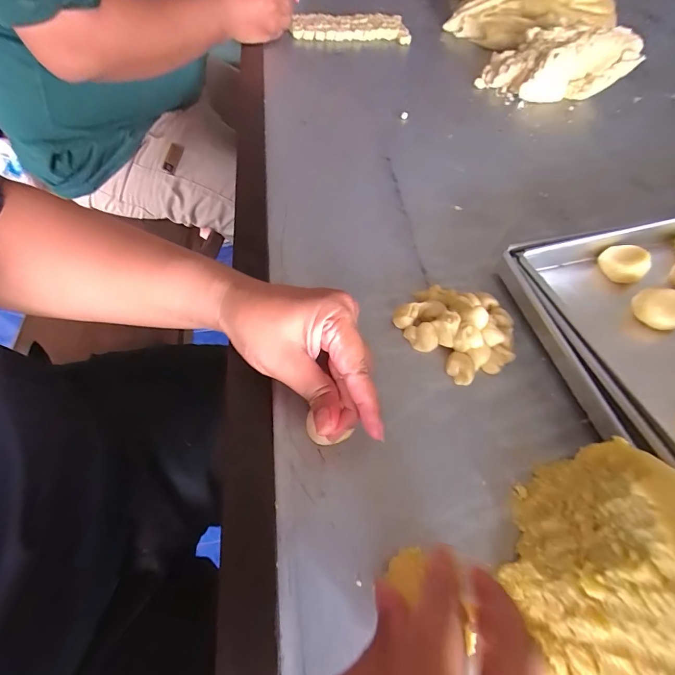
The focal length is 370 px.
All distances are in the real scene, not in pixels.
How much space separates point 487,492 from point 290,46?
741 mm

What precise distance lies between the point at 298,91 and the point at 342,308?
48.4cm

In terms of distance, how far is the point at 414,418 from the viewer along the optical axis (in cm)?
29.2

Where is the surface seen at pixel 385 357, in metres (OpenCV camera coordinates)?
(0.042, 0.017, 0.320)

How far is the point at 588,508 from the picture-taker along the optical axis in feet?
0.707

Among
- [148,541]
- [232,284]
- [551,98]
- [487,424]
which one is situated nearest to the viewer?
[232,284]

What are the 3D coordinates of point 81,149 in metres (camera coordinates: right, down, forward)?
(-0.412, -0.303, 0.592)

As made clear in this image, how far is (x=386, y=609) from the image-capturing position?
0.188 metres

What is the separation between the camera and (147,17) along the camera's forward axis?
0.462 meters

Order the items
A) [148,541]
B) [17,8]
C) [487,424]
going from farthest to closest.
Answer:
1. [17,8]
2. [148,541]
3. [487,424]

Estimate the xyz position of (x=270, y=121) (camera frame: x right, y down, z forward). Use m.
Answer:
(-0.095, -0.303, 0.516)

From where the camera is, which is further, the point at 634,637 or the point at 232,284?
the point at 232,284

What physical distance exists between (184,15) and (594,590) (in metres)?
0.710

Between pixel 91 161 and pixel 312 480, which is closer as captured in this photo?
pixel 312 480

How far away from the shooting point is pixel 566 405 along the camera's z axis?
11.84 inches

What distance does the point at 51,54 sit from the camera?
1.438 feet

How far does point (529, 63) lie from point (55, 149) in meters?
0.747

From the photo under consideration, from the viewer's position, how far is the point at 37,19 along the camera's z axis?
16.38 inches

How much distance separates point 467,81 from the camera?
575 millimetres

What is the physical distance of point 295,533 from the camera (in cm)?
24.5

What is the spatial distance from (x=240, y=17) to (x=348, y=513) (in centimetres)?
71.8

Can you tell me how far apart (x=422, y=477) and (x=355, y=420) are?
7.2 centimetres

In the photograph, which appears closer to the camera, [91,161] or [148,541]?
[148,541]
